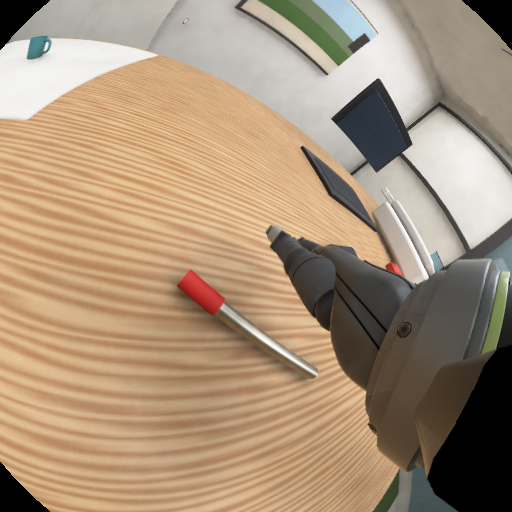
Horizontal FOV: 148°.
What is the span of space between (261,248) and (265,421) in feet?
0.68

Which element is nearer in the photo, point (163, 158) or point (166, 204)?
point (166, 204)

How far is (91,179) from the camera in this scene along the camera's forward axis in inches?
5.87

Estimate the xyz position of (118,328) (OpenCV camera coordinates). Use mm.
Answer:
(-103, 54, 117)

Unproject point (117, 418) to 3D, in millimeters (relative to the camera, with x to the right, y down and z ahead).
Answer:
(-97, 114, 80)

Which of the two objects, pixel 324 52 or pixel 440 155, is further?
pixel 440 155

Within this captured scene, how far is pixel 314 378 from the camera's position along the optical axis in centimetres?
20.5

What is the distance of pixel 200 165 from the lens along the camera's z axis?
0.27 m

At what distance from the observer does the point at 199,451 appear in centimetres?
9.7

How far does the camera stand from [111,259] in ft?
0.45

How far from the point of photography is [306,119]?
2023 mm

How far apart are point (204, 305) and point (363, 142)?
0.98 metres

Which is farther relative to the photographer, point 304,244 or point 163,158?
point 163,158

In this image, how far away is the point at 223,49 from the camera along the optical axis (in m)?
1.15

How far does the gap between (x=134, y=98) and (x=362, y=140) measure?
903 mm

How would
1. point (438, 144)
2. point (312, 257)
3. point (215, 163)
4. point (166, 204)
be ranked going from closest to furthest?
point (312, 257) < point (166, 204) < point (215, 163) < point (438, 144)

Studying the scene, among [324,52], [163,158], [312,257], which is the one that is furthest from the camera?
[324,52]

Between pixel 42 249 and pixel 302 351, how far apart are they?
0.29m

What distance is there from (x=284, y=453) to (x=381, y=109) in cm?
107.3

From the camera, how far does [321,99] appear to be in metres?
1.77

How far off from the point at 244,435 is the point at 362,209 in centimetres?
98.3

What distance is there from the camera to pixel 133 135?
21.4 cm

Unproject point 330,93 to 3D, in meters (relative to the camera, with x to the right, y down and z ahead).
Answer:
(0.895, -1.951, 1.690)
